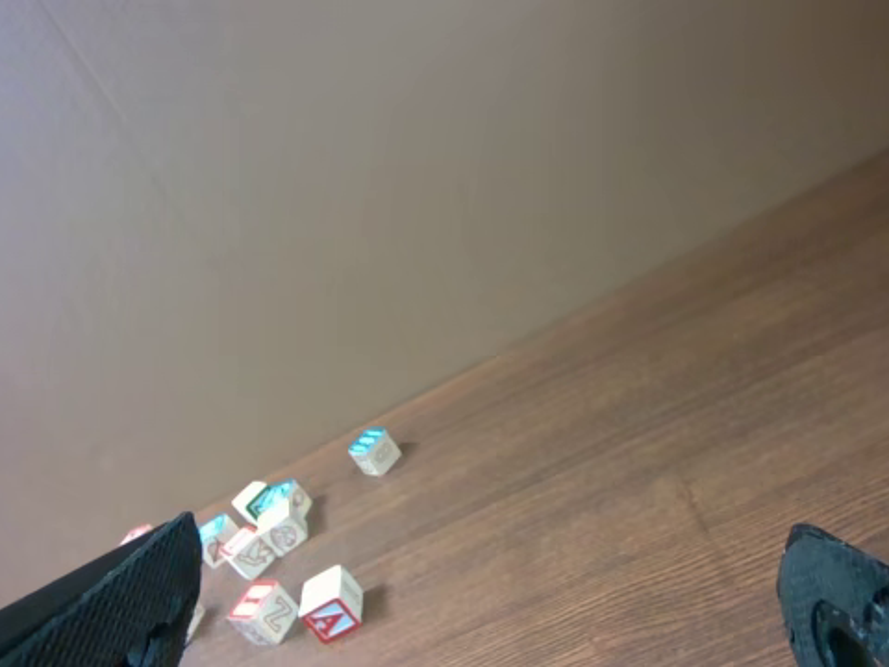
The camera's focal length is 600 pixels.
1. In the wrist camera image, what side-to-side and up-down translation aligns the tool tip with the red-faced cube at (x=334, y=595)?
3.9 inches left; 9.3 inches down
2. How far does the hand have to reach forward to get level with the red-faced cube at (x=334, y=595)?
Around 7.9 inches
